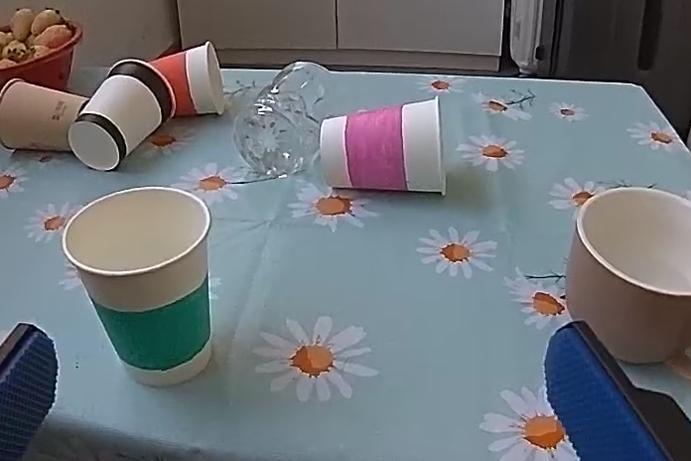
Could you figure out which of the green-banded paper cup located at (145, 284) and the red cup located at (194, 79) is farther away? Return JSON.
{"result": "red cup"}
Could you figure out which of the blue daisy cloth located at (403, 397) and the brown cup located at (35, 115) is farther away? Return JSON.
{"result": "brown cup"}
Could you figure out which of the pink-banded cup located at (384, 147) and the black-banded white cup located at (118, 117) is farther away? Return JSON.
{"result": "black-banded white cup"}
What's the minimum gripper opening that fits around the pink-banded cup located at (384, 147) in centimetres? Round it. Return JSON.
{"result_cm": 6}
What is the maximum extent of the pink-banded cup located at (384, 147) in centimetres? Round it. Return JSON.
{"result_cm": 9}
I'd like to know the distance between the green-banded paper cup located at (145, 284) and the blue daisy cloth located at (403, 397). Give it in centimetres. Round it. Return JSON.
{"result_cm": 15}
